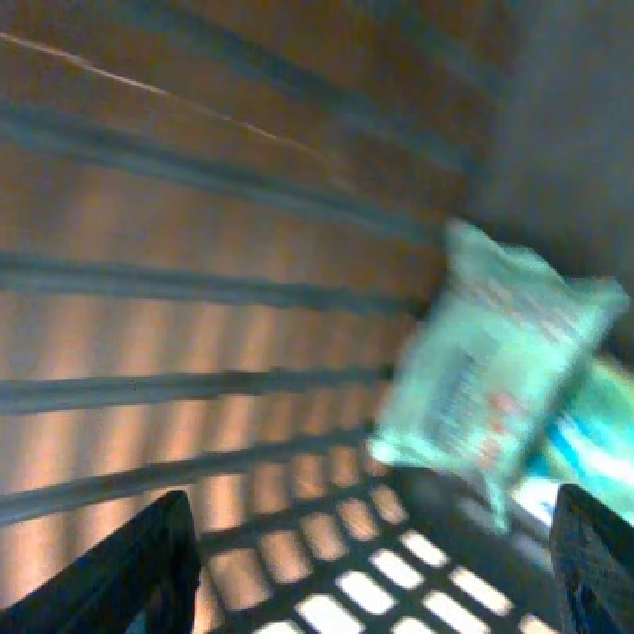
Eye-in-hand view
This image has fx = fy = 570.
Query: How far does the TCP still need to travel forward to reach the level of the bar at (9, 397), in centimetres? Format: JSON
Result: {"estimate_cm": 5.9}
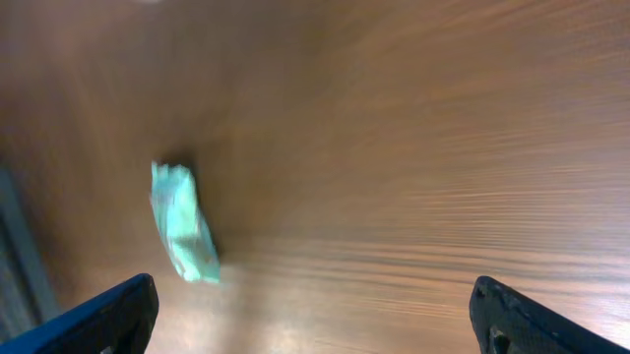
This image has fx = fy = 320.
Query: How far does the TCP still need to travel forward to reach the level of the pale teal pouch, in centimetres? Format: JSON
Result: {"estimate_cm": 17.6}
